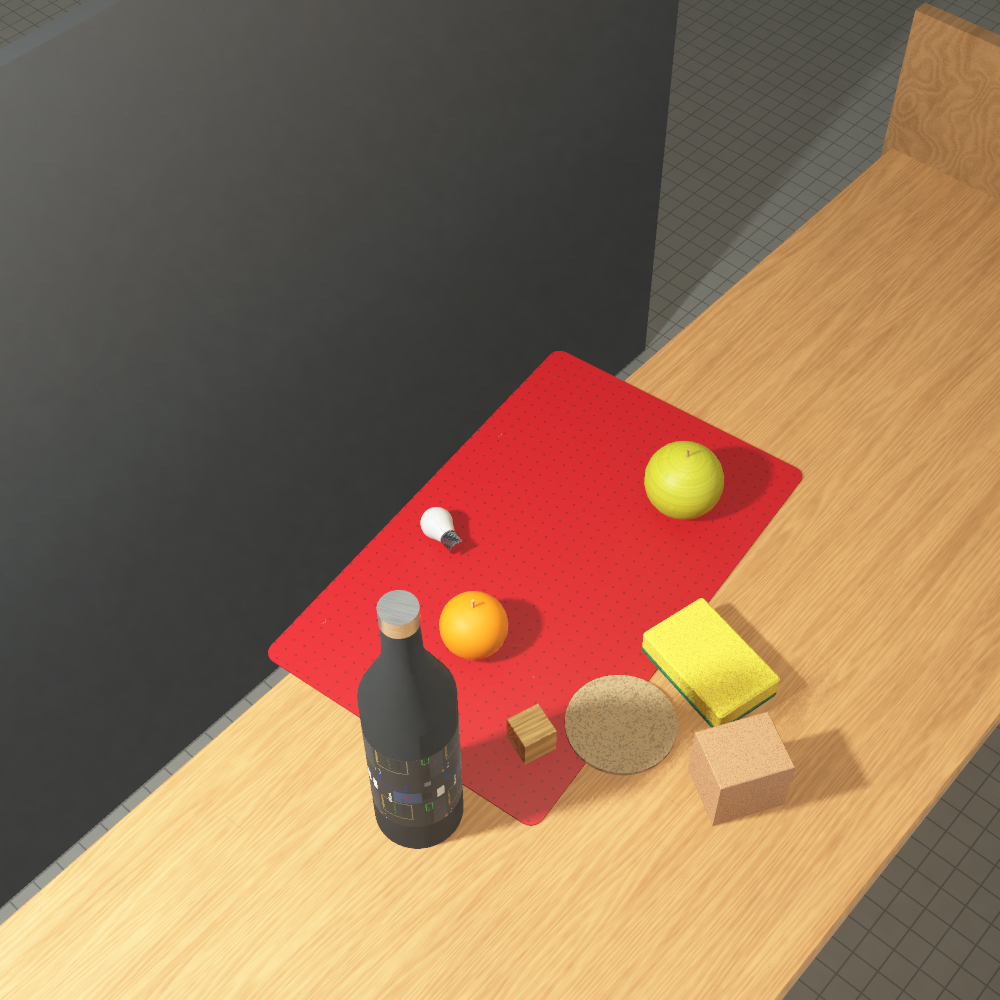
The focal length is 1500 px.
Query: Can you tell if the block at (x=531, y=733) is more than 3 m away from the camera? (yes/no)
Result: no
Query: What distance separates the box at (x=740, y=768) from the camera in m?
Result: 1.23
Query: What distance separates the point at (x=741, y=607) from the camera in m?
Result: 1.41
Query: For this image, determine the depth of the bulb at (x=441, y=528). Report lengths in m.
Result: 1.44
Query: how far is it the box at (x=740, y=768) to the block at (x=531, y=733)
Report lengths in m.
Result: 0.18
Query: From the viewpoint of this shot, is the coaster at (x=621, y=725) under 0.9 m away? (yes/no)
Result: no
Query: At what distance from the camera does the point at (x=619, y=727) appear in m?
Result: 1.33
